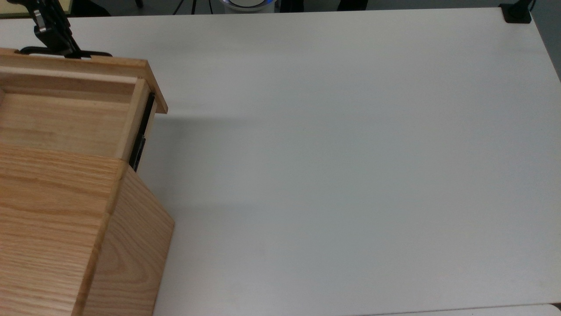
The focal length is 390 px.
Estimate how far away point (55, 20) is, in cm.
62.3
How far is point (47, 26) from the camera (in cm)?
59.1
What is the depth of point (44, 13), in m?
0.594
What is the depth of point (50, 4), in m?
0.629
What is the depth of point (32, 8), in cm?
58.7
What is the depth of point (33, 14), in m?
0.590
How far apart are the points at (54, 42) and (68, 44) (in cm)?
2.3
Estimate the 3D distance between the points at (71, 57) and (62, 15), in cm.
6.9
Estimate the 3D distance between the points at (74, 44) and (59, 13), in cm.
5.8
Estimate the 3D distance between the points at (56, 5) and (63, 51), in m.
0.072
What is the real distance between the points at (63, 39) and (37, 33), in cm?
4.0
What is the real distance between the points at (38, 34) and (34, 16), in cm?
2.7
